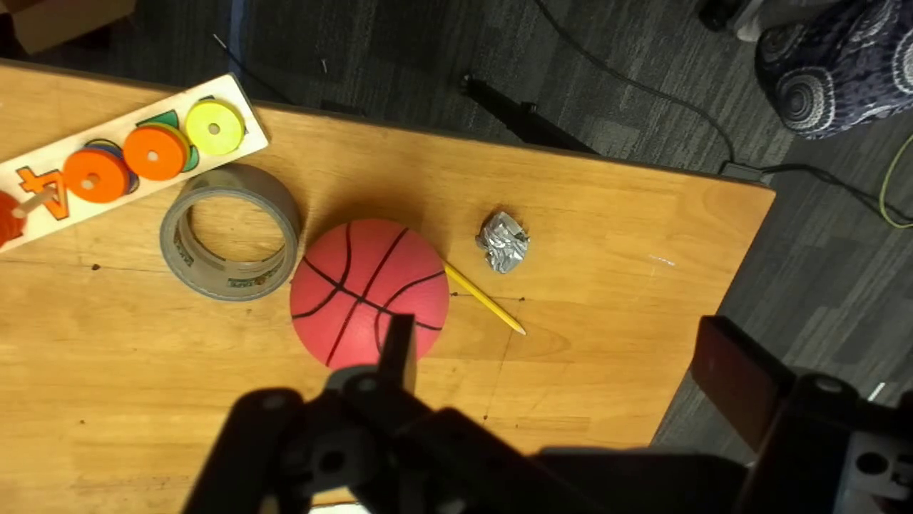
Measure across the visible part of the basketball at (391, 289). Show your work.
Real span ≈ 11.5 cm
Edges: (289, 302), (448, 282)
Apparent span = √((448 - 289)² + (302 - 282)²) = 160 px
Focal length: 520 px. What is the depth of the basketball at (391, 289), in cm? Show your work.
Depth = focal length × real span / apparent span = 520 × 11.5 / 160 = 37.4 cm
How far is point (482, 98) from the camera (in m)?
1.155
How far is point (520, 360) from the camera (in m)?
0.548
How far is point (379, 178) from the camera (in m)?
0.422
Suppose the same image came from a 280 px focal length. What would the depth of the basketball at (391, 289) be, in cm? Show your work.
Depth = focal length × real span / apparent span = 280 × 11.5 / 160 = 20.1 cm
